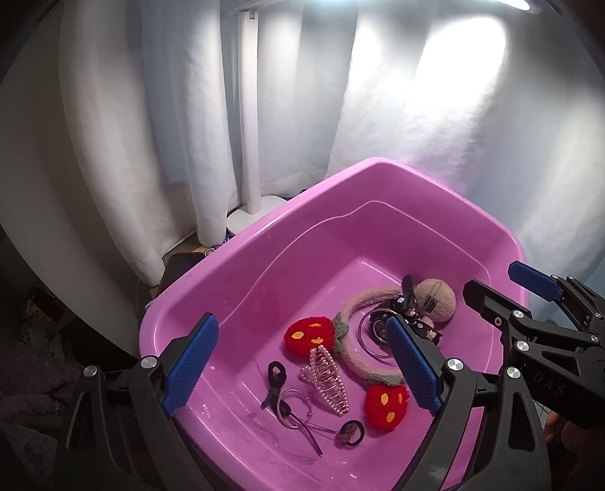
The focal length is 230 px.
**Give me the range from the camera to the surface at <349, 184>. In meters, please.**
roughly 0.260 m

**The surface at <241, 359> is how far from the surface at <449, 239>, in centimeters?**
roughly 32.2 cm

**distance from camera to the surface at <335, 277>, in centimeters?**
roughly 37.5 cm

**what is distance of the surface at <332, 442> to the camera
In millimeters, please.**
roughly 215 mm

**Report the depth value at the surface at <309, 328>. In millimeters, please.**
roughly 289 mm

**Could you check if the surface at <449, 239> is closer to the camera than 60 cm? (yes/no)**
yes

